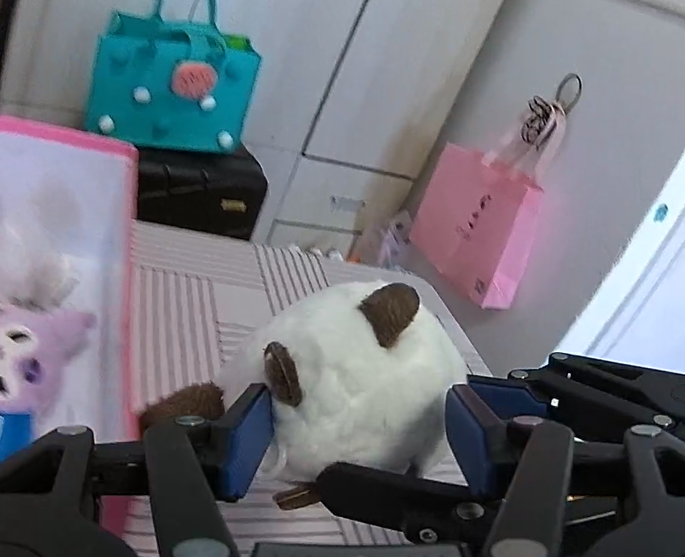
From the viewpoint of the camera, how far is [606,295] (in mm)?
917

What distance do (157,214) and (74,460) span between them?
0.93m

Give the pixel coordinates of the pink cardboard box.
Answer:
[115, 287]

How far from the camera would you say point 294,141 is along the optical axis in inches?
48.86

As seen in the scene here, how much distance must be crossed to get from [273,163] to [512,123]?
0.56 meters

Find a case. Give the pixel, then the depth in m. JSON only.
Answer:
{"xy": [202, 193], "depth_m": 0.973}

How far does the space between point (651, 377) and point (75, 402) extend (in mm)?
315

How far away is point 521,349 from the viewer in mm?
1053

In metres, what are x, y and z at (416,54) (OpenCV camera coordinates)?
(0.175, -0.535, 1.208)

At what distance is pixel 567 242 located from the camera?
982mm

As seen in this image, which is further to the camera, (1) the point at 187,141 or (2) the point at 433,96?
(2) the point at 433,96

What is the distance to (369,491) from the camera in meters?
0.15

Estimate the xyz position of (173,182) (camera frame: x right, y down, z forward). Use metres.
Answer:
(-0.305, -0.172, 0.933)

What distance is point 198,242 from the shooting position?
1.705ft

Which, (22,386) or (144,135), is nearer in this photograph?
(22,386)

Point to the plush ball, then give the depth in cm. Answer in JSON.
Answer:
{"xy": [354, 375], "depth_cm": 14.5}

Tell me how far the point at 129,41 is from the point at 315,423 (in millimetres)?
844

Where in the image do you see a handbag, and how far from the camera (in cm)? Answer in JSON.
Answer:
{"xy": [173, 84], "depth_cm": 84.9}

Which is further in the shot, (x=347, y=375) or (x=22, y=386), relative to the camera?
(x=22, y=386)

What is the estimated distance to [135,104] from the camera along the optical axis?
33.92 inches

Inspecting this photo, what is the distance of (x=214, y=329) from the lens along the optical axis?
0.43 meters
